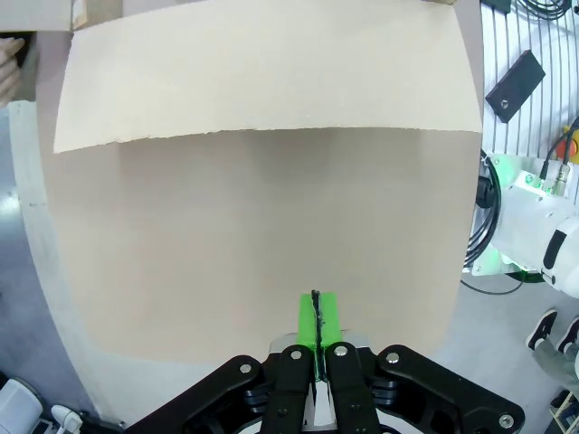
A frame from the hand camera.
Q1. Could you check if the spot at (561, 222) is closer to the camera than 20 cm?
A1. no

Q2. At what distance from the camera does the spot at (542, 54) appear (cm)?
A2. 43.7

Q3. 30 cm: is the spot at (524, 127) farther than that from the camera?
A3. yes

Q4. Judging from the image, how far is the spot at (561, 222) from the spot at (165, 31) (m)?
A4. 0.546

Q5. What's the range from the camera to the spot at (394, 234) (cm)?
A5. 40.4

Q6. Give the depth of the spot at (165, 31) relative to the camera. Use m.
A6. 0.219

